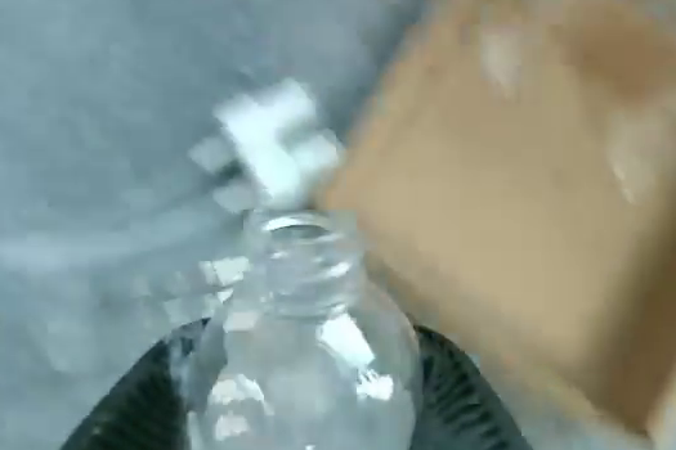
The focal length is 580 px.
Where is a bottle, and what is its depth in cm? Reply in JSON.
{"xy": [303, 383], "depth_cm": 10.9}
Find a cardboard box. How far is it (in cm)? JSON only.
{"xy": [563, 255], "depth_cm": 26.3}
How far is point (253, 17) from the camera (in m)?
0.273
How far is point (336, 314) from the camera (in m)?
0.111
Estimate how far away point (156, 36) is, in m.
0.266
